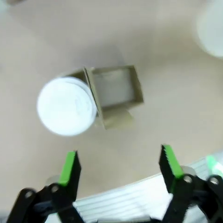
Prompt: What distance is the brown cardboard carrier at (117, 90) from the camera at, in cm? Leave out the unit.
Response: 41.9

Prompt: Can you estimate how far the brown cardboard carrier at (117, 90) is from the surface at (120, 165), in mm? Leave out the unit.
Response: 205

